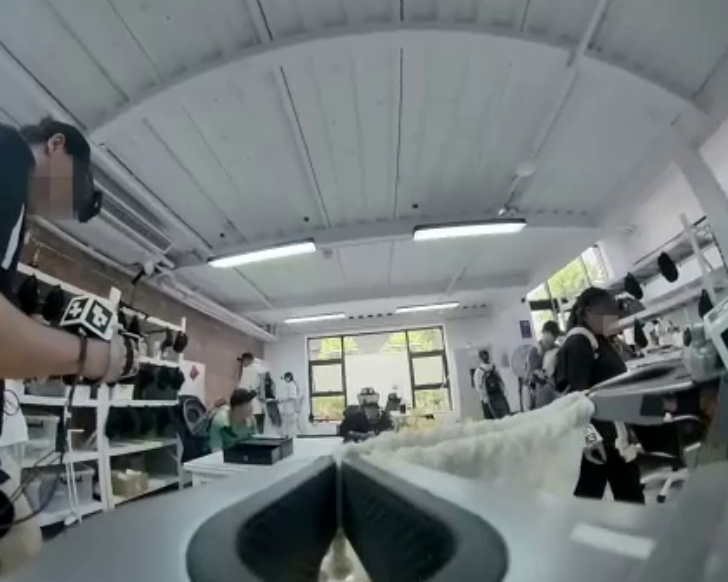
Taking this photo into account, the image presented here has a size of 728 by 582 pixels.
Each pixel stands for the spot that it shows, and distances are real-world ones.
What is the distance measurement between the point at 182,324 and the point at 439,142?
3.283 meters

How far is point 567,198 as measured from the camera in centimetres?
271.0

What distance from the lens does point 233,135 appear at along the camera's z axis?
1749mm

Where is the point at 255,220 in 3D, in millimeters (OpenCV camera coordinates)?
(-1182, -805, 2738)

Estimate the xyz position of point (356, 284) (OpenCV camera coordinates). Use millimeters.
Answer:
(-139, -113, 4683)

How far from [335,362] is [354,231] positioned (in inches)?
118.85

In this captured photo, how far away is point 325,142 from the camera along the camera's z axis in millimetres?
1976

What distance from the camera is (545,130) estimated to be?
6.060 ft

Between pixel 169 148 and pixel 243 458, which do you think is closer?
pixel 243 458

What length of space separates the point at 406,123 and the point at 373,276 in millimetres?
2716

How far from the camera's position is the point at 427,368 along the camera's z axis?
506.6cm

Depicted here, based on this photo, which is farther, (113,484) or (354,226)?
(354,226)

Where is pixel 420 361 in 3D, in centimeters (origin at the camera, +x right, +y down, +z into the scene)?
(115.6, 139.9, 510.8)

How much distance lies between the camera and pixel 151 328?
221.8cm

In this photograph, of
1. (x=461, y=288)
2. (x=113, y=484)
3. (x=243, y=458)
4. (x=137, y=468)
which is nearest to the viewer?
(x=243, y=458)

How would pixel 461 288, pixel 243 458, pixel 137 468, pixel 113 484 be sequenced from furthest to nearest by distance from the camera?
pixel 461 288 → pixel 137 468 → pixel 113 484 → pixel 243 458

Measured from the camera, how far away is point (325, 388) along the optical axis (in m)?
4.938

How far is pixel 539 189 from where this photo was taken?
259.8cm

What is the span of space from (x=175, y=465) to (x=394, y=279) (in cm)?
419.3

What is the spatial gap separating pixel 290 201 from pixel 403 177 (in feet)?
3.692

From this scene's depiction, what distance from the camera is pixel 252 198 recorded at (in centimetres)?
242.4

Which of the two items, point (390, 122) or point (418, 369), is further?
point (418, 369)

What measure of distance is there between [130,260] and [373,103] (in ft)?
9.862
